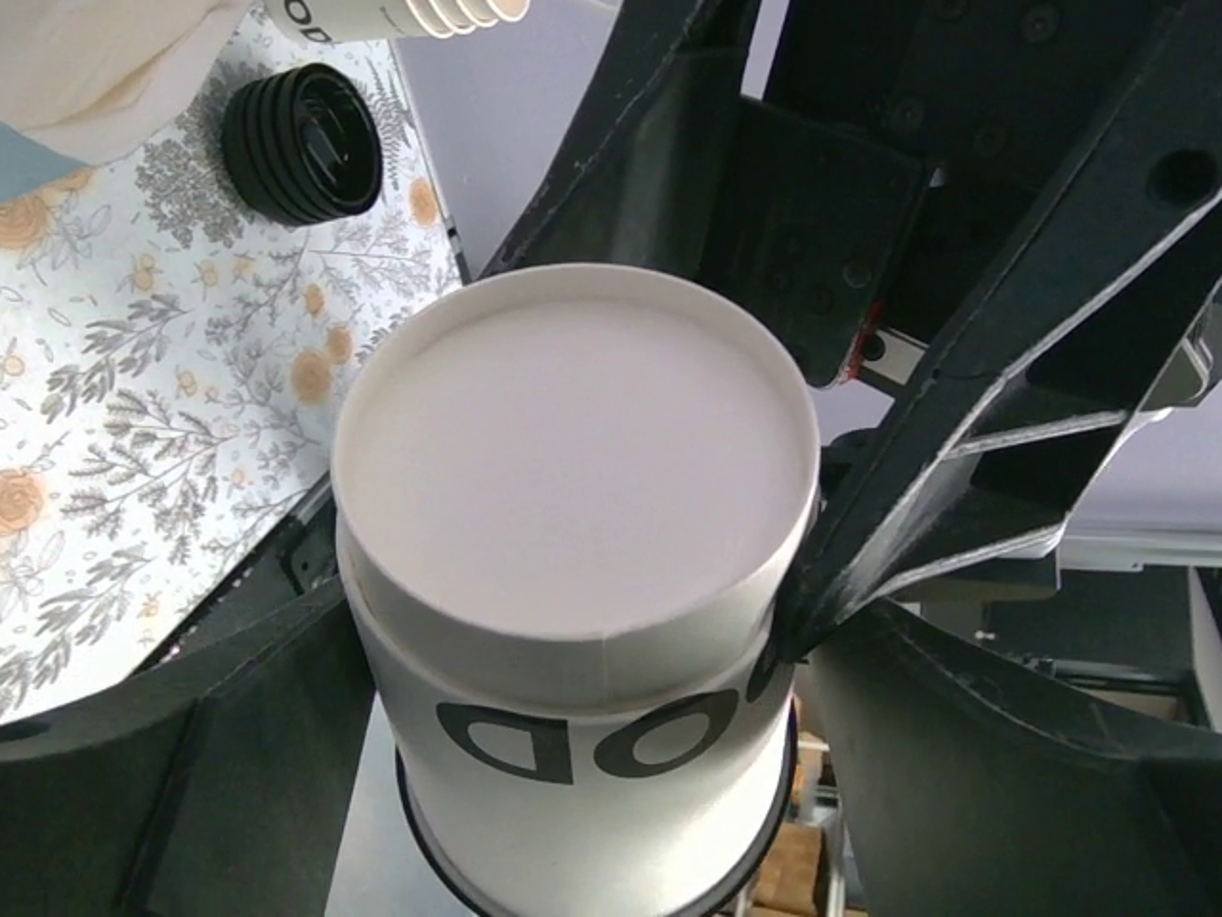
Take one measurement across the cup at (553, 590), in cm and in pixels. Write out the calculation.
Physical size ≈ 5.2 cm
Opposite edges: (346, 590), (776, 590)
Apparent size = 776 - 346 = 430 px
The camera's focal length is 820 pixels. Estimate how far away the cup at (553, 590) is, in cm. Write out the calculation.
Distance from the camera = focal length * physical size / apparent size = 820 * 5.2 / 430 = 9.9 cm
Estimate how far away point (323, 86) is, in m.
0.509
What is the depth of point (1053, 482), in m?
0.145
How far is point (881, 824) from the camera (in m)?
0.105
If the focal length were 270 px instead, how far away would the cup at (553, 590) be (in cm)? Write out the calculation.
Distance from the camera = focal length * physical size / apparent size = 270 * 5.2 / 430 = 3.3 cm
